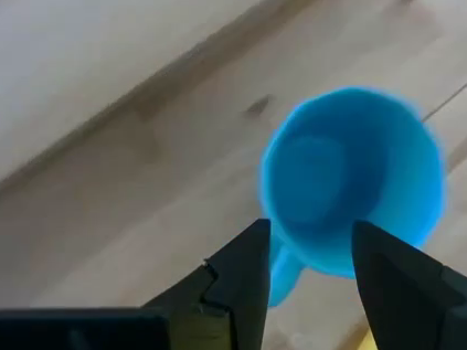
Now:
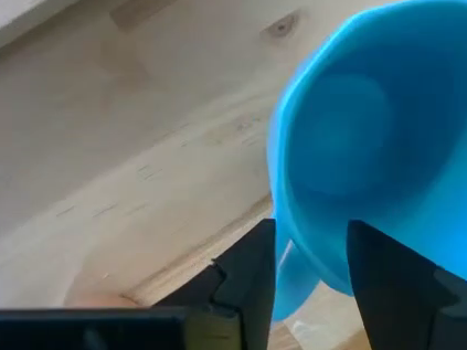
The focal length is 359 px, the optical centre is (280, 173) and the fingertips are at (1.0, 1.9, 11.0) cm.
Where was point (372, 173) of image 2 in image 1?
[335, 205]
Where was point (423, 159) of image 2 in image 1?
[367, 189]
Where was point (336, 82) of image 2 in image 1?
[301, 141]
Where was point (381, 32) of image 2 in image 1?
[322, 111]
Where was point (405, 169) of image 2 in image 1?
[357, 198]
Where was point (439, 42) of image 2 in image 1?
[358, 112]
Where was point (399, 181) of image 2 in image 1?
[354, 207]
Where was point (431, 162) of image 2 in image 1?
[372, 190]
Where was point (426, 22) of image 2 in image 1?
[345, 103]
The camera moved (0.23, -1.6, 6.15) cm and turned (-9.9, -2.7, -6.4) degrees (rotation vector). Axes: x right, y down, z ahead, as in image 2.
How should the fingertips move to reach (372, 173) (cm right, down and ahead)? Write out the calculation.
Match in image 1: (335, 205)
Lens distortion: small
Corrected for the turn = (335, 205) rotated by (9.9, 2.7, 6.4) degrees = (352, 150)
Disparity in y = 150 - 173 = -23 px
Pixels from centre = 150 - 173 = -23 px
Depth = (focal length × move down - pixels from centre × move ahead) / disparity = (359 × (-1.6) - (-23) × 6.15) / (-23) = (-574.4 - (-141.45)) / (-23) = -432.95 / (-23) = 18.8 cm
Right of the camera = (x - centre x) × depth / focal length = (372 - 280) × 18.8 / 359 = 4.8 cm
Down from the camera = (y - centre y) × depth / focal length = (173 - 173) × 18.8 / 359 = 0.0 cm
Offset = (right, down, depth) - fingertips = (4.8, 0.0, 18.8) - (1.0, 1.9, 11.0) = (3.8, -1.9, 7.8) cm
Between the fingers? no
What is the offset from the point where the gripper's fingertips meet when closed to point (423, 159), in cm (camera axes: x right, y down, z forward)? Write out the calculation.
Match in image 1: (367, 189)
Lens distortion: small
Corrected for the turn = (367, 189) rotated by (9.9, 2.7, 6.4) degrees = (387, 137)
Disparity in x = 387 - 423 = -36 px
Pixels from centre = 387 - 280 = 107 px
Depth = (focal length × move right - pixels from centre × move ahead) / disparity = (359 × 0.23 - 107 × 6.15) / (-36) = (82.57 - 658.05) / (-36) = -575.48 / (-36) = 16.0 cm
Right of the camera = (x - centre x) × depth / focal length = (423 - 280) × 16.0 / 359 = 6.4 cm
Down from the camera = (y - centre y) × depth / focal length = (159 - 173) × 16.0 / 359 = -0.6 cm
Offset = (right, down, depth) - fingertips = (6.4, -0.6, 16.0) - (1.0, 1.9, 11.0) = (5.4, -2.5, 5.0) cm
Between the fingers? no
